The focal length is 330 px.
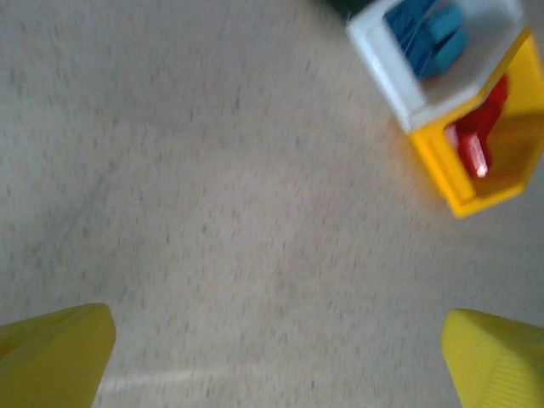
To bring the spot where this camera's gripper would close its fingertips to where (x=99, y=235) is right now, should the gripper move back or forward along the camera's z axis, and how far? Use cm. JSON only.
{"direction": "forward", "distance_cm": 12.4}

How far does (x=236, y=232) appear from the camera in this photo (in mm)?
266

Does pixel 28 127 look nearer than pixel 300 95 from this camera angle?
Yes

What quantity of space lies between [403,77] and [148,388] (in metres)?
0.33

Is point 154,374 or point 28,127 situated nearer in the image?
point 28,127

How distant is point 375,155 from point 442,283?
0.601 feet

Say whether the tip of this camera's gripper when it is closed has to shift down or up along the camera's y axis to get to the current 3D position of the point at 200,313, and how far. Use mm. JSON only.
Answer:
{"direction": "down", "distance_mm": 49}

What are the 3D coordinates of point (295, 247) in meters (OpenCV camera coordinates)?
(0.021, 0.039, 0.293)

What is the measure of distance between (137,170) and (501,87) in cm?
41.2

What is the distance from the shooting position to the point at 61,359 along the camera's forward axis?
2.87 inches

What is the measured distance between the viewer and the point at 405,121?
0.33 m

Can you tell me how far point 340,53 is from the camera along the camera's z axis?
327 mm

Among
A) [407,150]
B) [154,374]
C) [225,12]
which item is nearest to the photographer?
[154,374]

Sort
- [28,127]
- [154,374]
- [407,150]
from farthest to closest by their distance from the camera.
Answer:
[407,150]
[154,374]
[28,127]

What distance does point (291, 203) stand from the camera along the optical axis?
11.54 inches

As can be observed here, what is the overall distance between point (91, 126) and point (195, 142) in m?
0.07

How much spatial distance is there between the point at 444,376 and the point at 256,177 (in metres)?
0.34

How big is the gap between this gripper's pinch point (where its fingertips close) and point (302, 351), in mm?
224

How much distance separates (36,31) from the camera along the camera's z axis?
204 mm

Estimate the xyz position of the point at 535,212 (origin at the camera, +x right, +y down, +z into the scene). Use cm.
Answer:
(42.1, 1.5, 52.2)

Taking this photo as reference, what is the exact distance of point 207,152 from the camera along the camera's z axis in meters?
0.26

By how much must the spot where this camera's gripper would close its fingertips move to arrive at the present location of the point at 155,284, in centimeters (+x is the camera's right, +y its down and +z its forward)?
(-8.4, 2.3, 14.1)

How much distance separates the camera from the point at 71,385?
7.6 cm

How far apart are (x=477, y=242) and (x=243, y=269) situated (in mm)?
341

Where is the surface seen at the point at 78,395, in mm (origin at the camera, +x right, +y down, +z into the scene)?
(-47, 46, 79)

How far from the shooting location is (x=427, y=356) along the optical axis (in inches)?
14.88

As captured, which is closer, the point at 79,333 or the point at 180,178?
the point at 79,333
